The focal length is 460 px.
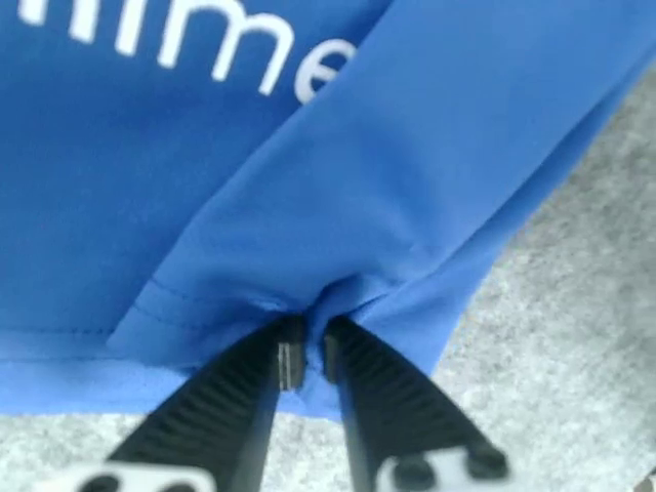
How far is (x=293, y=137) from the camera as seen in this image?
98 mm

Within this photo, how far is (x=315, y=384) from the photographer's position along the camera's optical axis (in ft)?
0.41

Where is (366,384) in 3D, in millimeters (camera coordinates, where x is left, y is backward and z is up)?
(-9, -99, -29)

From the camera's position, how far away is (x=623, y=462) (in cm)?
18.9

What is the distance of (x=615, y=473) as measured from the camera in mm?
191

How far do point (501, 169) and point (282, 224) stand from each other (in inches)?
2.03

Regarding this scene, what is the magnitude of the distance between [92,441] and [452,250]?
0.10 meters

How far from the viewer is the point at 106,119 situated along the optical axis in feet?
0.28

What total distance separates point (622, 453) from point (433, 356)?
118 mm

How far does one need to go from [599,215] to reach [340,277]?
0.231 ft

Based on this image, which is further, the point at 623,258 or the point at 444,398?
the point at 623,258

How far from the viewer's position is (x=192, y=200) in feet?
0.32

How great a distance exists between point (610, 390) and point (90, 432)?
0.541 feet

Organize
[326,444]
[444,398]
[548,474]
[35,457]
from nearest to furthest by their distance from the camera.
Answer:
[444,398]
[35,457]
[326,444]
[548,474]

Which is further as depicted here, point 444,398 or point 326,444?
point 326,444

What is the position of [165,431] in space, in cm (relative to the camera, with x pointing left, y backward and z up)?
(3.0, -8.6, -3.4)

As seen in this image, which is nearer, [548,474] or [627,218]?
[627,218]

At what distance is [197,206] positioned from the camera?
9.9 centimetres

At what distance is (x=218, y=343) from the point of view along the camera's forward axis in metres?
0.12

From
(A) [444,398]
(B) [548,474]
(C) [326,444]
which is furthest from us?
(B) [548,474]

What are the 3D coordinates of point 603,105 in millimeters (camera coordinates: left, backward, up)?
(-63, -105, 32)

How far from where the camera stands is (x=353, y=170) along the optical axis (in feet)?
0.34
